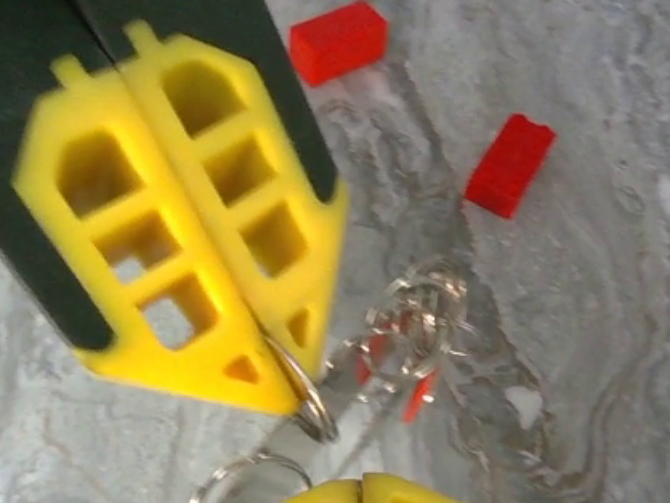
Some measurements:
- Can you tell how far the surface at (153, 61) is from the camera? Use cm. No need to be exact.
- 9 centimetres
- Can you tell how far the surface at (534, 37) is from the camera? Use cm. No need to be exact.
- 46 centimetres
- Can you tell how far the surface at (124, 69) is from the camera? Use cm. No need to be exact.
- 9 centimetres
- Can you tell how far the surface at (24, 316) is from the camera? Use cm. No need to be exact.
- 32 centimetres
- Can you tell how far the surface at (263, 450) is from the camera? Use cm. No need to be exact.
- 28 centimetres
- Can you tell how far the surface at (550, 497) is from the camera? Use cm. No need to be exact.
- 28 centimetres
